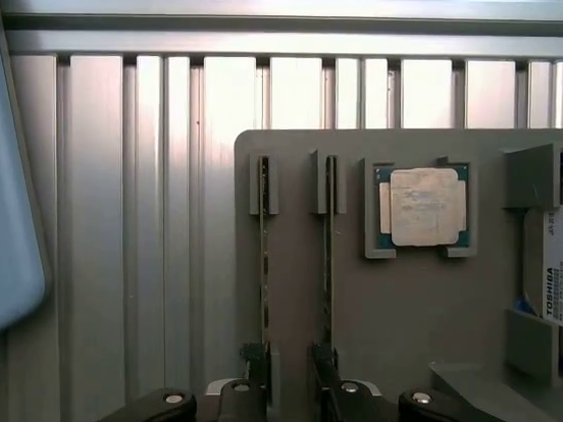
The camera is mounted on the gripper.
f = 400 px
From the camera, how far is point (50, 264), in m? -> Close to 0.232 meters.
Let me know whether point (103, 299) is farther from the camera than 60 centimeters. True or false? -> false
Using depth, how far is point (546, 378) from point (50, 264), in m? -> approx 0.282 meters
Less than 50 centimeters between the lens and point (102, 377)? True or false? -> true
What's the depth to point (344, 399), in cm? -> 10.2 centimeters.
